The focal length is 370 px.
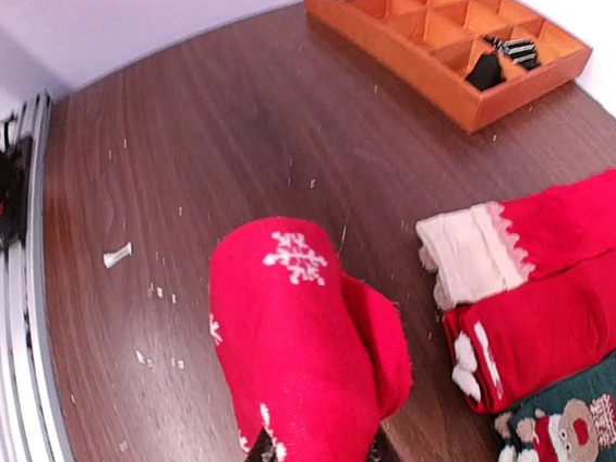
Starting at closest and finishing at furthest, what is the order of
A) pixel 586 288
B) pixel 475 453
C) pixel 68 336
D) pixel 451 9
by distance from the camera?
pixel 475 453 < pixel 586 288 < pixel 68 336 < pixel 451 9

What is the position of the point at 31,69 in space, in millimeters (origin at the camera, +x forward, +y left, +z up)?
(445, 449, 263)

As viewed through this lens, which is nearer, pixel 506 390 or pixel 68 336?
pixel 506 390

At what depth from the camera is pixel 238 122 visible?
1.277 ft

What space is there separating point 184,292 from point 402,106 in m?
0.292

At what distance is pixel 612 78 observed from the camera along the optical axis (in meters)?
0.356

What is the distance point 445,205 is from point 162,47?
482mm

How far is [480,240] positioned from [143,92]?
444 mm

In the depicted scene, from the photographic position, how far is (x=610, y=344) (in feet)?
0.740

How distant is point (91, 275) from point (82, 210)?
8.5 centimetres

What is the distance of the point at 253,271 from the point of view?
0.089 metres

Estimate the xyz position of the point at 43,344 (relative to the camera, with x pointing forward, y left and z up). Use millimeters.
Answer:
(276, 250, -105)

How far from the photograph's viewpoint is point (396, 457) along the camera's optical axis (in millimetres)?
70

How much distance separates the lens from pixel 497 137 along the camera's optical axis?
0.350 metres

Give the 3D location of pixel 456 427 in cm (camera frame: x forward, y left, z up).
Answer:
(22.1, -10.4, -13.8)

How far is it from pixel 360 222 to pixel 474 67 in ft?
0.768

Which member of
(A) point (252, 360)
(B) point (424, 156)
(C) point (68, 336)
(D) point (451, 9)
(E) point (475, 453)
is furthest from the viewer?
(D) point (451, 9)

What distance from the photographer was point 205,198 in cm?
34.0

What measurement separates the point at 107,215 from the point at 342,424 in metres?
0.353

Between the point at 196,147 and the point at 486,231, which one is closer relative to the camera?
the point at 486,231

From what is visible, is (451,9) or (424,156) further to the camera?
(451,9)

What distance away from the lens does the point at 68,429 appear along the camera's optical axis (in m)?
0.236

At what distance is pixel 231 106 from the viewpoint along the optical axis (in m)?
0.405
